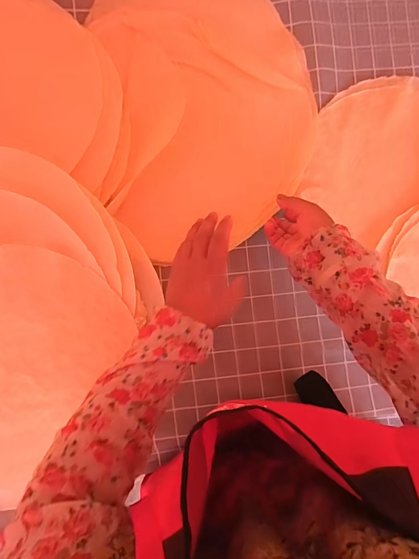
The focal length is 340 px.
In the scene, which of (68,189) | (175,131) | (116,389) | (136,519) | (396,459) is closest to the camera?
(396,459)

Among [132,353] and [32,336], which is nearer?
[132,353]

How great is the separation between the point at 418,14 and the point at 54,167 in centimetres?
66.2

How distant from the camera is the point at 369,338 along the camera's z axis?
14.35 inches

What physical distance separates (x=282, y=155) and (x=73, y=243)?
344mm

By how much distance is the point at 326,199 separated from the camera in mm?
548

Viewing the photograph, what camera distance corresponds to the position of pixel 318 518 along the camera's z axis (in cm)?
21.5

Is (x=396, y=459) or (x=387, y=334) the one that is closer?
(x=396, y=459)

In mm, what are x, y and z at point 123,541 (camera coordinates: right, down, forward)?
(-61, 184, 238)

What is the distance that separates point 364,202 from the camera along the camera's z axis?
0.553 metres

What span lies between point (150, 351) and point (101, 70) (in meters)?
0.428

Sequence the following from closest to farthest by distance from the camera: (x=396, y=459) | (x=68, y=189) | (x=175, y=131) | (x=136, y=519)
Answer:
(x=396, y=459), (x=136, y=519), (x=68, y=189), (x=175, y=131)

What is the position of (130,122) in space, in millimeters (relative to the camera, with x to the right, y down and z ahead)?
(-120, -235, 505)

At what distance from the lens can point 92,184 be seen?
48.4cm

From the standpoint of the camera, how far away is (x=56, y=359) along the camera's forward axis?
49.0 cm

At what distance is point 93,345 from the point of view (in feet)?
1.622

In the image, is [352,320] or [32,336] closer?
[352,320]

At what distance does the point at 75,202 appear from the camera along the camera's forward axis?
0.470 m

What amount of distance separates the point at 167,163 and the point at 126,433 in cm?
37.4

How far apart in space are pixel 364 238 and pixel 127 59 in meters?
0.456

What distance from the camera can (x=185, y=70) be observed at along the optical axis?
52.0 cm

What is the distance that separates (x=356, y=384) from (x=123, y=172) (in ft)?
1.589

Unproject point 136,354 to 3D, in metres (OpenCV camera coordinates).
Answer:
(-0.078, 0.079, 0.361)
